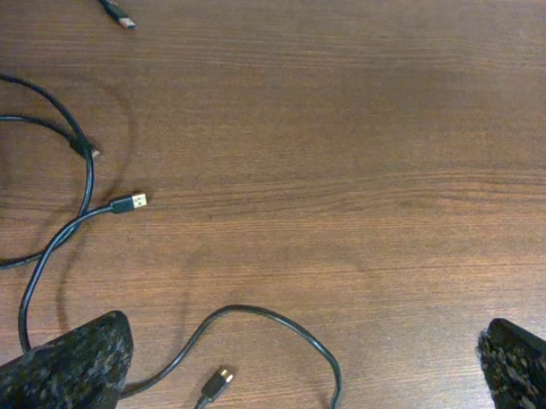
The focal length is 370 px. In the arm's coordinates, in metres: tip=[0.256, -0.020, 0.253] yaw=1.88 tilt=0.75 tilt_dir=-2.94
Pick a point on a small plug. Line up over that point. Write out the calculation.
Small plug: pixel (216, 385)
Spot straight below the gripper: (285, 319)
Offset right in the picture ≈ -0.060 m
Offset up in the picture ≈ -0.055 m
Picture right, in the arm's axes = (cos(yaw), sin(yaw)) = (cos(1.88), sin(1.88)) = (-0.304, 0.953)
Picture up, in the arm's axes = (-sin(yaw), cos(yaw)) = (-0.953, -0.304)
Move = offset right · picture right + offset up · picture up = -0.060 · (-0.304, 0.953) + (-0.055) · (-0.953, -0.304) = (0.071, -0.040) m
New position = tip + move = (0.256, -0.020) + (0.071, -0.040) = (0.327, -0.060) m
Distance to move = √(0.071² + (-0.040)²) = 0.081 m
Lined up already (within 0.02 m)? 0.081 ≥ 0.02, so no
